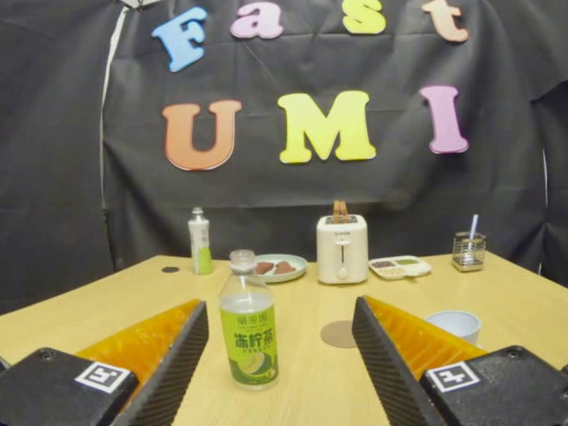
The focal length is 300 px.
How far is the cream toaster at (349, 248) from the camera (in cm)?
70.8
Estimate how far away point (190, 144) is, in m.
1.050
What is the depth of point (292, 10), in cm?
100.1
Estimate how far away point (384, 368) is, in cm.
8.7
